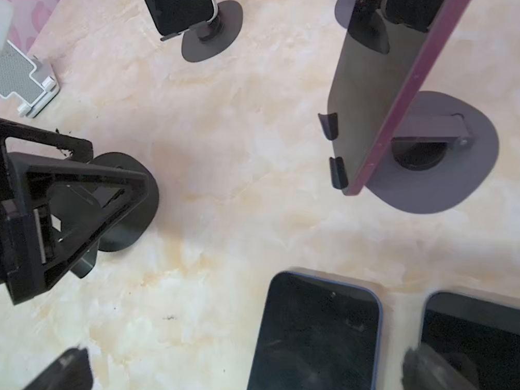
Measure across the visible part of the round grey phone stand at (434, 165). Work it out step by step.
Real size ≈ 8.1 cm
Edge pixels: (410, 212), (468, 104)
Size in the image = √((468 − 410)² + (212 − 104)²) = 123 px
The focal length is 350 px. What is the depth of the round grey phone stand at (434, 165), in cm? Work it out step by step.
Distance = focal length × real size ÷ size in the image = 350 × 8.1 ÷ 123 = 23.0 cm
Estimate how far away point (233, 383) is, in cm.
22.6
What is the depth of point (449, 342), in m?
0.18
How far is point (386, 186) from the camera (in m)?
0.23
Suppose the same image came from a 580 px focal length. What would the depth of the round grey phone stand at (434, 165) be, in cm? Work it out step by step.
Distance = focal length × real size ÷ size in the image = 580 × 8.1 ÷ 123 = 38.2 cm
